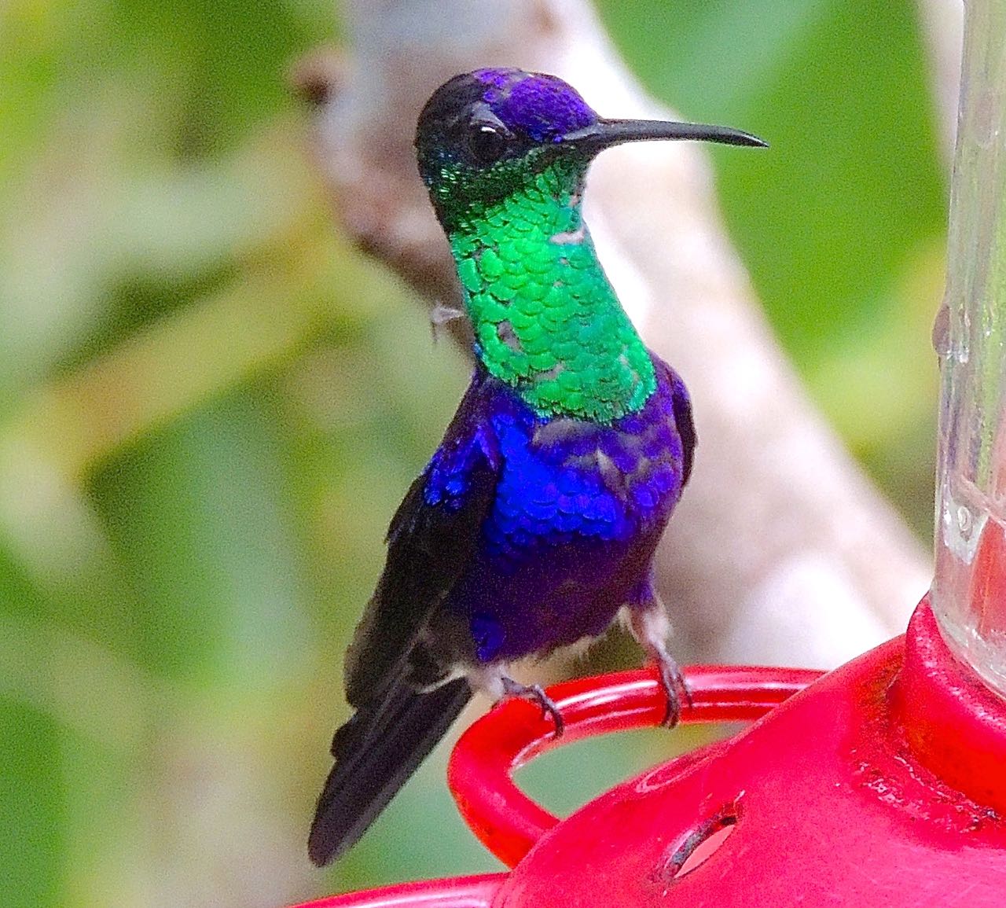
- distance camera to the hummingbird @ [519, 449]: 24.3 cm.
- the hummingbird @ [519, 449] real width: 2.8 cm.
